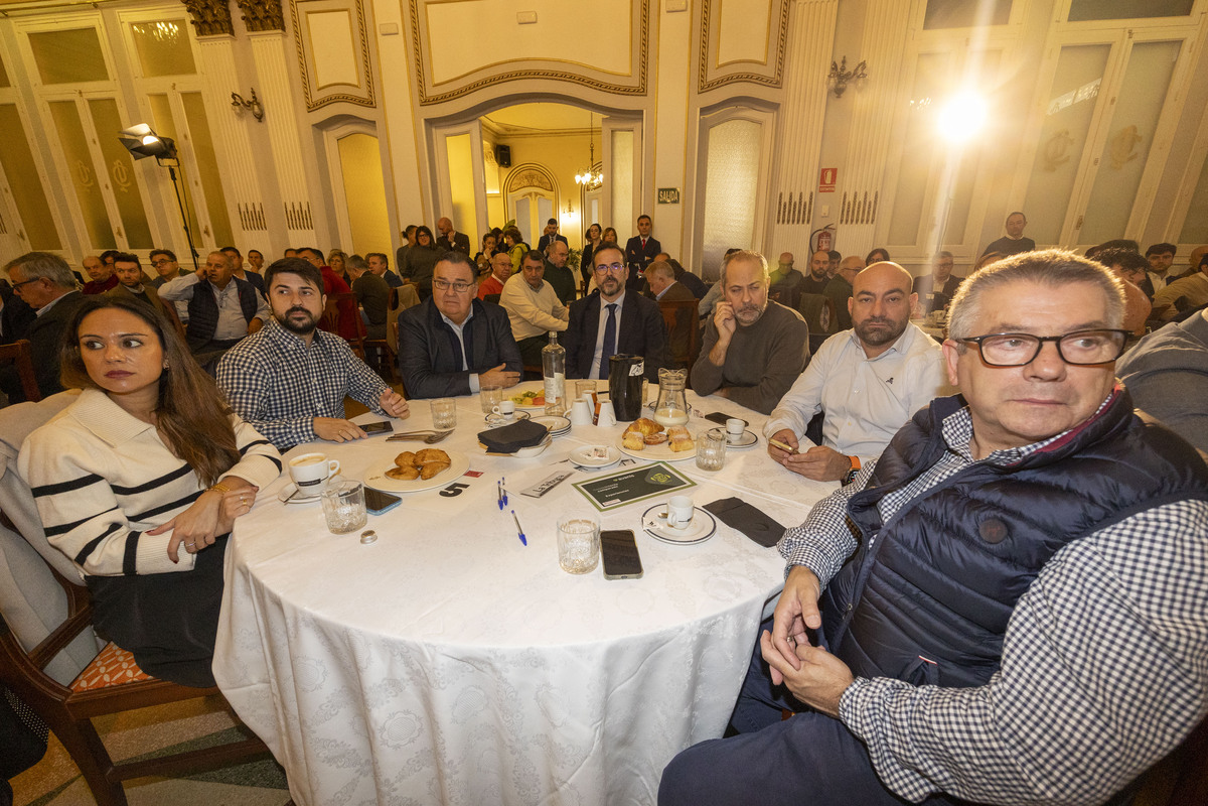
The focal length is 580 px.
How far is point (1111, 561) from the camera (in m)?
0.47
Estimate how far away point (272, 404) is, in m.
1.11
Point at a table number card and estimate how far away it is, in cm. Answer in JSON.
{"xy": [633, 485], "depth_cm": 81.7}
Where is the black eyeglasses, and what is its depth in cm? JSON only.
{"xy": [1065, 347], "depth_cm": 54.7}
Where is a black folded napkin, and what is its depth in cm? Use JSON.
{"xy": [748, 520], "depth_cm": 73.0}
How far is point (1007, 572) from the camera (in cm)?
52.4
